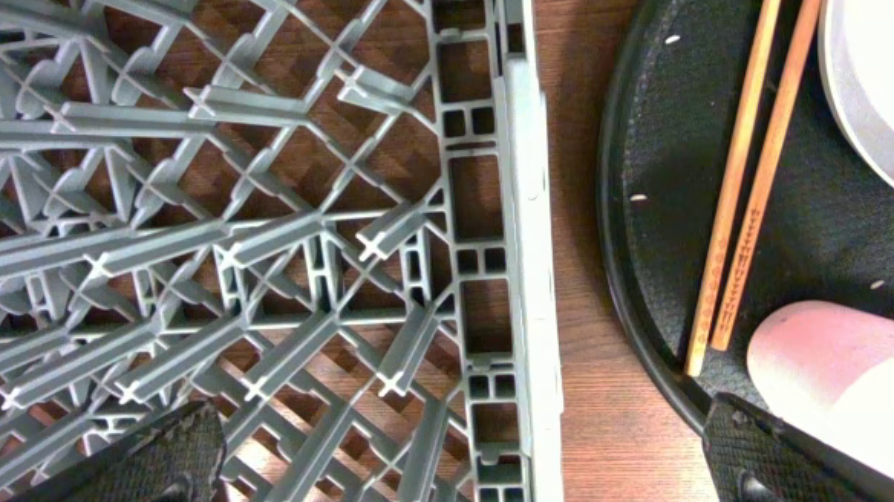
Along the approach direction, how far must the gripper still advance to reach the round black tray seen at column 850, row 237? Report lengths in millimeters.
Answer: 147 millimeters.
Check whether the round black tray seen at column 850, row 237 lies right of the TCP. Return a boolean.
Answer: True
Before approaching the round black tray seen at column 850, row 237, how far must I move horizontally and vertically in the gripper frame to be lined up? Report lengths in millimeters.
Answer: 187 millimeters right and 29 millimeters down.
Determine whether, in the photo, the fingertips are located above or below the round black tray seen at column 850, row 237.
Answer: Below.
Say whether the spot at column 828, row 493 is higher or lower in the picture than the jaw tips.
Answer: Lower.
